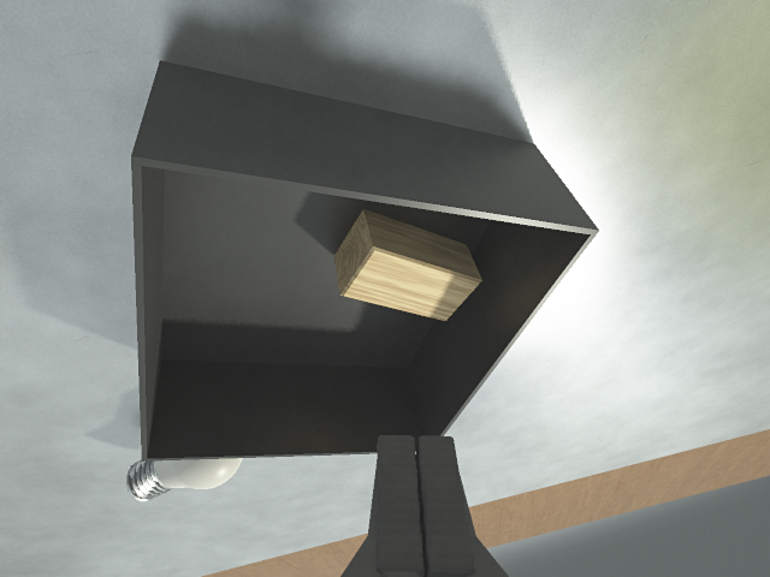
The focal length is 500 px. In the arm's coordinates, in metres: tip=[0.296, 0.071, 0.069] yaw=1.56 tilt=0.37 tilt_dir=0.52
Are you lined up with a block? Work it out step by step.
Block: pixel (404, 267)
Going straight down, the gripper lands at: (345, 173)
Offset right in the image ≈ 0.021 m
Offset up in the image ≈ -0.031 m
Image right, in the arm's axes = (cos(yaw), sin(yaw)) = (cos(1.56), sin(1.56)) = (0.011, 1.000)
Image up, in the arm's axes = (-sin(yaw), cos(yaw)) = (-1.000, 0.011)
Move = offset right * image right + offset up * image up = 0.021 * (0.011, 1.000) + (-0.031) * (-1.000, 0.011) = (0.031, 0.021) m
Target = tip + move = (0.296, 0.071) + (0.031, 0.021) = (0.327, 0.092) m
Length of the move = sqrt(0.031^2 + 0.021^2) = 0.037 m
Lined up (within 0.02 m)? 0.037 >= 0.02, so no
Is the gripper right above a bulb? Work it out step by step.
Bulb: pixel (177, 475)
Going straight down, the gripper lands at: (345, 173)
Offset right in the image ≈ -0.107 m
Offset up in the image ≈ -0.172 m
Image right, in the arm's axes = (cos(yaw), sin(yaw)) = (cos(1.56), sin(1.56)) = (0.011, 1.000)
Image up, in the arm's axes = (-sin(yaw), cos(yaw)) = (-1.000, 0.011)
Move = offset right * image right + offset up * image up = -0.107 * (0.011, 1.000) + (-0.172) * (-1.000, 0.011) = (0.171, -0.109) m
Target = tip + move = (0.296, 0.071) + (0.171, -0.109) = (0.467, -0.038) m
Length of the move = sqrt(0.171^2 + (-0.109)^2) = 0.203 m
Lined up (within 0.02 m)? 0.203 >= 0.02, so no
